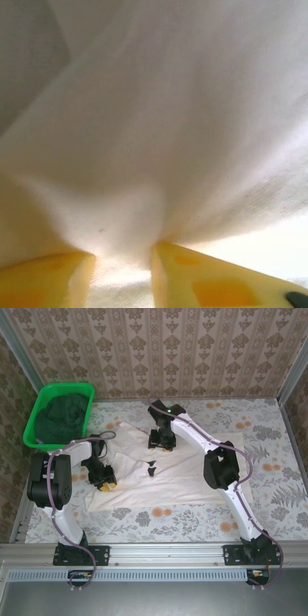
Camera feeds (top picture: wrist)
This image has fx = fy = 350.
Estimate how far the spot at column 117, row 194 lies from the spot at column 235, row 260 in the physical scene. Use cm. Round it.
6 cm.
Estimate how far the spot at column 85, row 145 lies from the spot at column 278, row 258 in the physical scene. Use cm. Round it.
8 cm.
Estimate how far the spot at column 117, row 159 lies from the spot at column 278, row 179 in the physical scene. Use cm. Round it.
4 cm.
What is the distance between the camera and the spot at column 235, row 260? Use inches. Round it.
4 in.
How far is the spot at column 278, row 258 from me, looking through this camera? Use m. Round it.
0.12 m.
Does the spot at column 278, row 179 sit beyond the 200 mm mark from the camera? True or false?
False.
